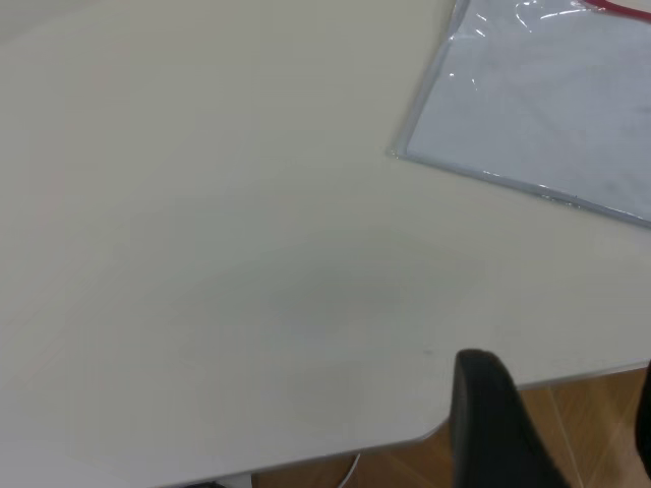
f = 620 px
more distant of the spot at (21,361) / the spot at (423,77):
the spot at (423,77)
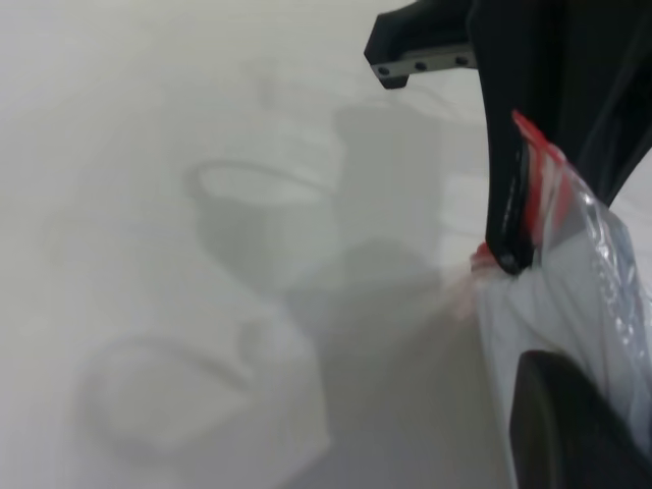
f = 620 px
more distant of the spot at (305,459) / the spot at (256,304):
the spot at (256,304)
